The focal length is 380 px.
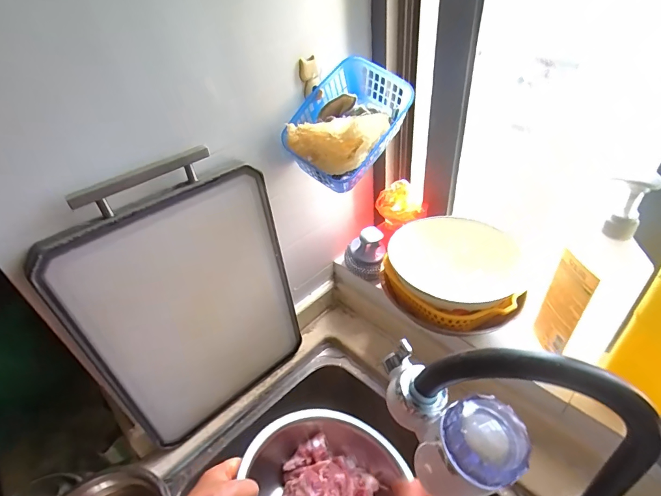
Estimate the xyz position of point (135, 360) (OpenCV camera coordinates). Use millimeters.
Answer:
(-243, 141, 474)

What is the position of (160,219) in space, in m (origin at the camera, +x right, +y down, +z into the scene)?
(-0.190, -0.032, 0.423)

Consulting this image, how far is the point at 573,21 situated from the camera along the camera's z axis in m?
0.721

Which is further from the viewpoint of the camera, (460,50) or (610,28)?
(610,28)

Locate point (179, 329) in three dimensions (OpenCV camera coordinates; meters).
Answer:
(-0.198, 0.107, 0.500)

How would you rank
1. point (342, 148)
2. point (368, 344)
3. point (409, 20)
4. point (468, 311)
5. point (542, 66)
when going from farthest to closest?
point (542, 66) → point (368, 344) → point (409, 20) → point (468, 311) → point (342, 148)

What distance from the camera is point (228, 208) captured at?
1.583 ft

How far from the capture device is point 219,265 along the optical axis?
0.505 metres

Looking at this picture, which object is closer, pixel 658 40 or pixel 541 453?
pixel 541 453

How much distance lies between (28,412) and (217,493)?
0.362 metres

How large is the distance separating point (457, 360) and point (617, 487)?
0.192 meters

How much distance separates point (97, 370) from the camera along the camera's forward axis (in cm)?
45.9

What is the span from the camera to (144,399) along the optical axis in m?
0.504

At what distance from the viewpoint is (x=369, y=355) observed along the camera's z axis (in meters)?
0.682

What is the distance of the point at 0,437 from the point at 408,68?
822mm

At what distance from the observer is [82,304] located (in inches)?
15.96

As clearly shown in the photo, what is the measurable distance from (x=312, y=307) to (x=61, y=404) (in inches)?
16.65

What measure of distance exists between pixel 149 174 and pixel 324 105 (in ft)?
0.867

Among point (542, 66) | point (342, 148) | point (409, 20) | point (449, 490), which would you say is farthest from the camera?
point (542, 66)

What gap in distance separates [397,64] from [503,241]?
0.336 m

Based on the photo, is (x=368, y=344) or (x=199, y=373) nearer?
(x=199, y=373)

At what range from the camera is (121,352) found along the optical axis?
0.458 meters

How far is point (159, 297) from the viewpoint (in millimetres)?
467
